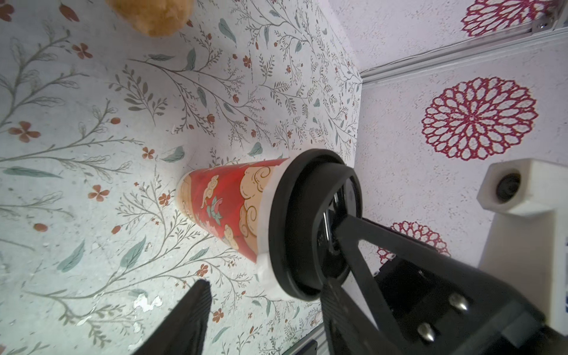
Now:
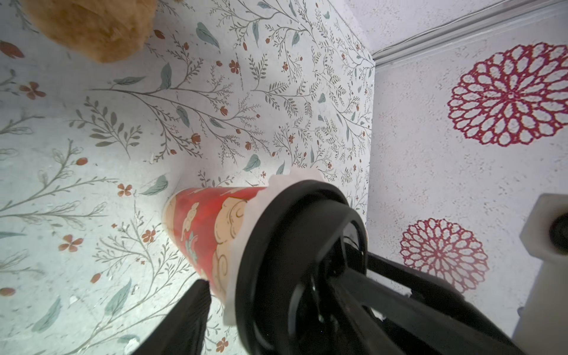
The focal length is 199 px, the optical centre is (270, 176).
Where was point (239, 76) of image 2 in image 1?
[250, 71]
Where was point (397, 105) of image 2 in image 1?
[379, 119]
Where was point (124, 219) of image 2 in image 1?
[145, 179]
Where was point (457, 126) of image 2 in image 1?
[429, 141]
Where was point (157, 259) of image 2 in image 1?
[169, 222]
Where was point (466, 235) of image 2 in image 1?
[434, 236]
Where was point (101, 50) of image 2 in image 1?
[154, 24]
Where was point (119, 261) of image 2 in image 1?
[137, 217]
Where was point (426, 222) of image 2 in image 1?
[400, 224]
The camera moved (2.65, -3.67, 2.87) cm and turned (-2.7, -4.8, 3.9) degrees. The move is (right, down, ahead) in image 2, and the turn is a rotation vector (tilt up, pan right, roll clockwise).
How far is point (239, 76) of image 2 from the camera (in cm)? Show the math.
Same point in image 1: (250, 71)
Lens distortion: small, but non-square pixels can throw off triangulation
Depth by eye: about 26.9 cm
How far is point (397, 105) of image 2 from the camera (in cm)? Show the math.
Same point in image 1: (379, 119)
Lens distortion: small
Corrected for the turn = (379, 119) rotated by (2.7, 4.8, -3.9) degrees = (399, 97)
Disparity in y = 97 - 105 = -8 px, too small to triangulate
Depth by eye: about 60.7 cm
